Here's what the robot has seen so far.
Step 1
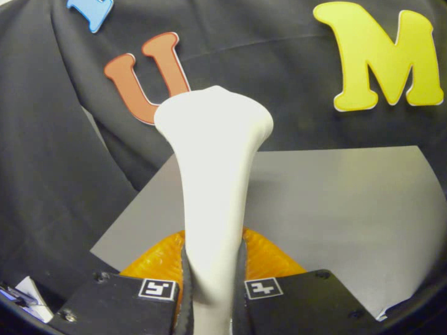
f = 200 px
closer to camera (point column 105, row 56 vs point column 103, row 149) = point column 105, row 56
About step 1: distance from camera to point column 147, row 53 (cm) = 42.8
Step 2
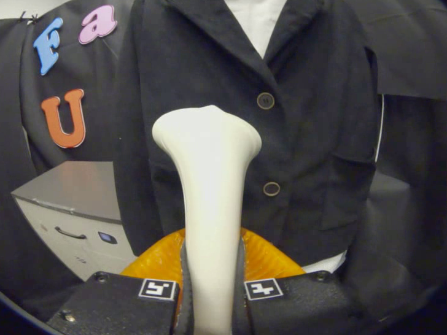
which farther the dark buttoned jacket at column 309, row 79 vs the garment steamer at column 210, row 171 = dark buttoned jacket
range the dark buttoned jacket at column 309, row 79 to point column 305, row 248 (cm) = 31.8
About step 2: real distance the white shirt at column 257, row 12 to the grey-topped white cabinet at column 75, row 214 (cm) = 55.5
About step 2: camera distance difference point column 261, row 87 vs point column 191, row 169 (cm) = 8.8
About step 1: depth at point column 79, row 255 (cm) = 52.5
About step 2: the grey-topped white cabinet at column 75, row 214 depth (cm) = 33.0
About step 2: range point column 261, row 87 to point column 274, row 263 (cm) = 21.2
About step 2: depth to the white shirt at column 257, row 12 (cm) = 19.8
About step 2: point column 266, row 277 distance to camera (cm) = 8.3
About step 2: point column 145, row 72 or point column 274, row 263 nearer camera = point column 274, row 263
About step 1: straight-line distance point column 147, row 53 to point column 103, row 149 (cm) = 42.9
